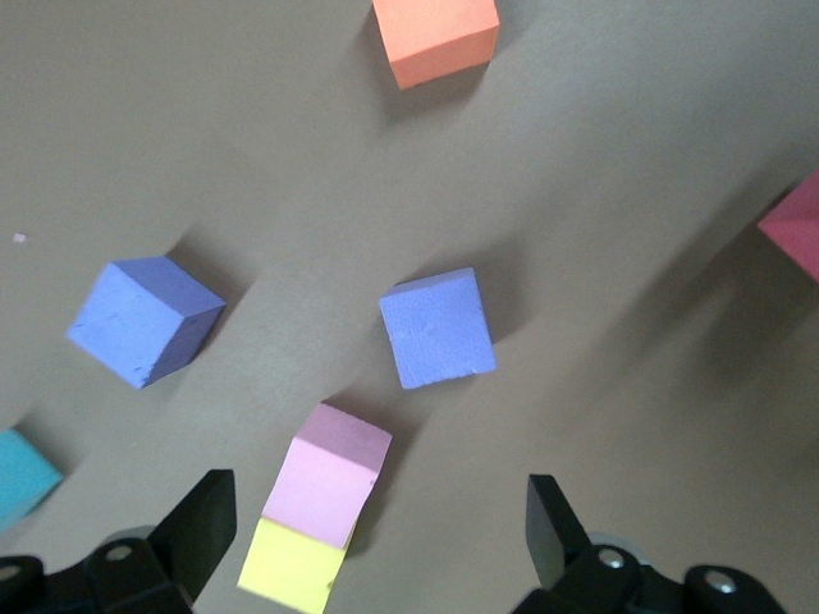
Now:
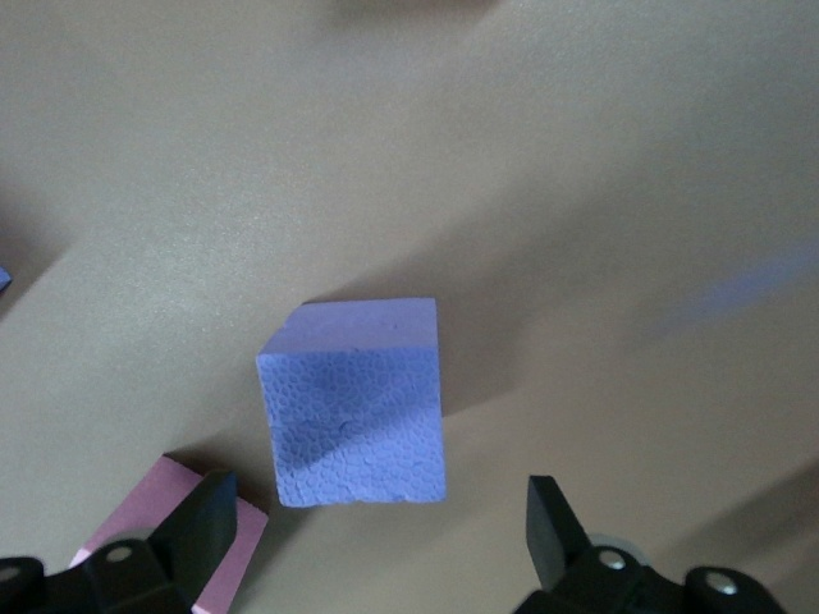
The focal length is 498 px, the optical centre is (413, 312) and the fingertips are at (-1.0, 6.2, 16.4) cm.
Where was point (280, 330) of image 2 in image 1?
[388, 292]
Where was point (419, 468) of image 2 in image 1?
[477, 350]
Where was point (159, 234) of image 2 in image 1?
[305, 261]
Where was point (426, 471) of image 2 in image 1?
[481, 351]
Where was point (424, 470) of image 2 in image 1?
[480, 351]
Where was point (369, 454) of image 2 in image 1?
[447, 346]
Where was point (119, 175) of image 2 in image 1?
[280, 232]
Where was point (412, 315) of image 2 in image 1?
[460, 272]
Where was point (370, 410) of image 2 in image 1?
[444, 319]
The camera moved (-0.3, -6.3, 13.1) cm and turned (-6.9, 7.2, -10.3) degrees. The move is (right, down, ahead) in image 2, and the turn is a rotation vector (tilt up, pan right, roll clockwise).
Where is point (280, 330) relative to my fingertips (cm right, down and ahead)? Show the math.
Match in image 1: (388, 292)
Lens distortion: small
Without the rotation = (388, 292) rotated by (6.9, -7.2, 10.3) degrees = (334, 221)
Disparity in y = 221 - 330 = -109 px
Pixels from centre = 221 - 312 = -91 px
Depth = (focal length * move down - pixels from centre * move ahead) / disparity = (498 * (-6.3) - (-91) * 13.1) / (-109) = (-3137.4 - (-1192.1)) / (-109) = -1945.3 / (-109) = 17.8 cm
Right of the camera = (x - centre x) * depth / focal length = (280 - 413) * 17.8 / 498 = -4.8 cm
Down from the camera = (y - centre y) * depth / focal length = (330 - 312) * 17.8 / 498 = 0.6 cm
Offset = (right, down, depth) - fingertips = (-4.8, 0.6, 17.8) - (-1.0, 6.2, 16.4) = (-3.8, -5.6, 1.4) cm
Between the fingers? no
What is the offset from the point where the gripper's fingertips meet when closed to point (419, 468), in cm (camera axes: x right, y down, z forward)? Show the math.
Match in image 1: (477, 350)
Lens distortion: small
Without the rotation = (477, 350) rotated by (6.9, -7.2, 10.3) degrees = (412, 295)
Disparity in y = 295 - 468 = -173 px
Pixels from centre = 295 - 312 = -17 px
Depth = (focal length * move down - pixels from centre * move ahead) / disparity = (498 * (-6.3) - (-17) * 13.1) / (-173) = (-3137.4 - (-222.7)) / (-173) = -2914.7 / (-173) = 16.8 cm
Right of the camera = (x - centre x) * depth / focal length = (419 - 413) * 16.8 / 498 = 0.2 cm
Down from the camera = (y - centre y) * depth / focal length = (468 - 312) * 16.8 / 498 = 5.3 cm
Offset = (right, down, depth) - fingertips = (0.2, 5.3, 16.8) - (-1.0, 6.2, 16.4) = (1.2, -0.9, 0.4) cm
Between the fingers? maybe
